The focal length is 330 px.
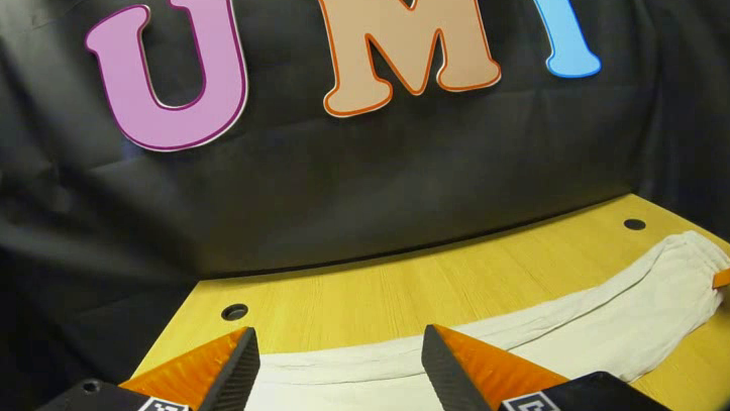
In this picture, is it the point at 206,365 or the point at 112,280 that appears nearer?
the point at 206,365

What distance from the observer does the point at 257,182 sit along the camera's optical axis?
1.846 feet

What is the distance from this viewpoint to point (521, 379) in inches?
3.53

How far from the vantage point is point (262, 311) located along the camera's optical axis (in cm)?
59.0

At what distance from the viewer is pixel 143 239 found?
56.2 centimetres

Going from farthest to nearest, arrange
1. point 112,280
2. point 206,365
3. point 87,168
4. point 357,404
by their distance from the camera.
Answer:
point 112,280 → point 87,168 → point 357,404 → point 206,365

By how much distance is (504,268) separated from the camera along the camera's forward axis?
590mm

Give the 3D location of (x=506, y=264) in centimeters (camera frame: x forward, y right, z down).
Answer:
(59.9, 28.6, 13.5)

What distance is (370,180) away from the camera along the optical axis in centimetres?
59.5

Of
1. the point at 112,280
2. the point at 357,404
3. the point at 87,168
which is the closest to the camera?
the point at 357,404

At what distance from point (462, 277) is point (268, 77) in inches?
21.27

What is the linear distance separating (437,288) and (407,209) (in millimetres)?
184

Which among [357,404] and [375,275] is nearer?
[357,404]

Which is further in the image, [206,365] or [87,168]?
[87,168]

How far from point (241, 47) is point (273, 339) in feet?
1.856

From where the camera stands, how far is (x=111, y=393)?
5.6 cm

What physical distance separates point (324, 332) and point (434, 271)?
0.259 meters

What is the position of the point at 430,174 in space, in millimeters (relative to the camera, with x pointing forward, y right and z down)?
(607, 126, -67)

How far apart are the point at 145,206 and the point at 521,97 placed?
2.595 ft

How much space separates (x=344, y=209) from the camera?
61.6 centimetres

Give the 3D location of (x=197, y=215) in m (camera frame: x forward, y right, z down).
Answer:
(0.571, -0.326, 0.025)

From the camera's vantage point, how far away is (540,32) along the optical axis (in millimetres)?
516

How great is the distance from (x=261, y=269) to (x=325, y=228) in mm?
186
